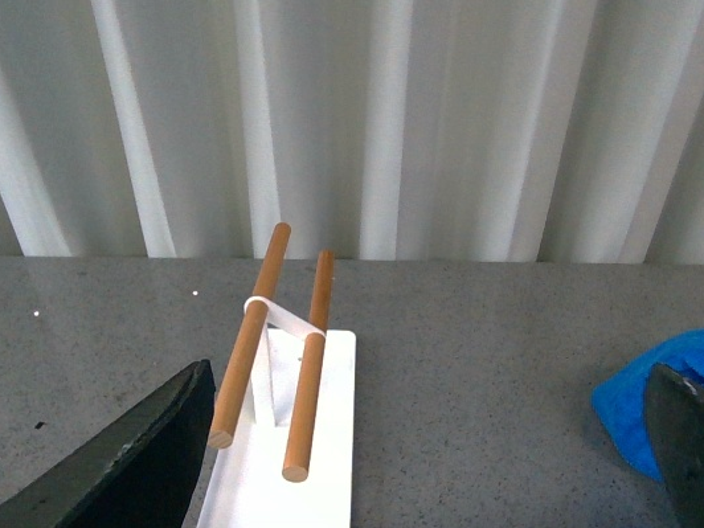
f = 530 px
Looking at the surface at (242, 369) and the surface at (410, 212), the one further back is the surface at (410, 212).
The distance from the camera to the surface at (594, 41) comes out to 592 mm.
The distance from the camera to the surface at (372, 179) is 648 mm.
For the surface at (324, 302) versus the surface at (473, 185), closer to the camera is the surface at (324, 302).
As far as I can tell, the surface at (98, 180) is 688 mm from the camera.
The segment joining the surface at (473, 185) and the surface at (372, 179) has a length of 141 mm.
